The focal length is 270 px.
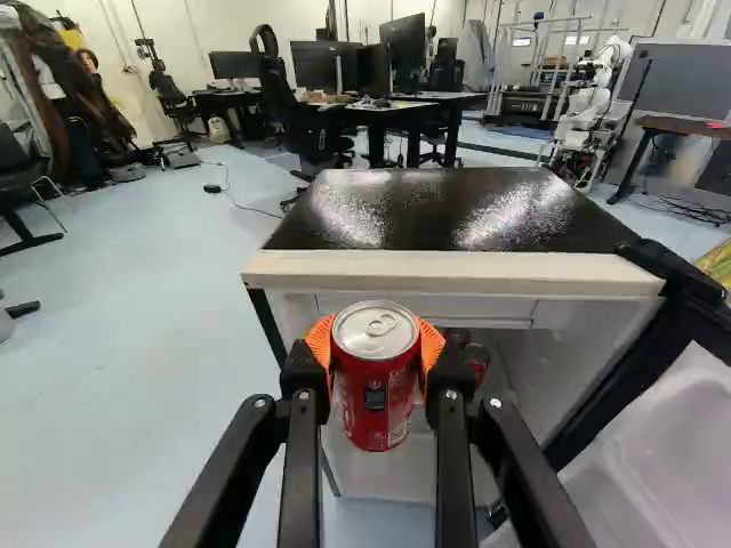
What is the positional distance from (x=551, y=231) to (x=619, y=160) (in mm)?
3327

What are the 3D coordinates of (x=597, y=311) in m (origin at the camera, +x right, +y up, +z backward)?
(0.278, -0.031, -0.341)

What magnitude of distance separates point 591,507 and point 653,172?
3.538m

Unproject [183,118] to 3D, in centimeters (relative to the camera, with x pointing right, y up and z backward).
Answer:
(-346.0, 301.2, -477.3)

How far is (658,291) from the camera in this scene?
26.6 centimetres

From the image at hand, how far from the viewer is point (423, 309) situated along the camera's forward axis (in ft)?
1.344

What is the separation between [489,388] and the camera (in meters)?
0.607

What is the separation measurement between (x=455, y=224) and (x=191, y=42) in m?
6.143

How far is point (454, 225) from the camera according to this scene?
0.362 meters

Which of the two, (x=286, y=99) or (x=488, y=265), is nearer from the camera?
(x=488, y=265)

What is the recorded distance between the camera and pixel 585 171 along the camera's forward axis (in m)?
2.404

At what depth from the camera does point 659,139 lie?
2.423 m

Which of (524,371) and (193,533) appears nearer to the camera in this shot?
(193,533)

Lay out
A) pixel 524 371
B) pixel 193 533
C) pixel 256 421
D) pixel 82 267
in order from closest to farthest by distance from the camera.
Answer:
1. pixel 193 533
2. pixel 256 421
3. pixel 524 371
4. pixel 82 267

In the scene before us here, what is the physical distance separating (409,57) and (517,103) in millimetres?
3984

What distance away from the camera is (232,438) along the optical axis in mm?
106

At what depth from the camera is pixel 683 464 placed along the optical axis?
23.4 cm

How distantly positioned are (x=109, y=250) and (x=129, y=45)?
13.242 ft

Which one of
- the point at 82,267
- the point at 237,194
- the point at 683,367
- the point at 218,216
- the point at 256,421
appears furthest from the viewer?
the point at 237,194

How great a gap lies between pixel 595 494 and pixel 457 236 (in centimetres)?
34.6

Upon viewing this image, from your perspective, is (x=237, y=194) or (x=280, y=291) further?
(x=237, y=194)

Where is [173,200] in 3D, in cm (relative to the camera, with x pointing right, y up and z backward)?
(-208.2, 88.3, -274.8)

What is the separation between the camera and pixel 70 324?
4.498 ft
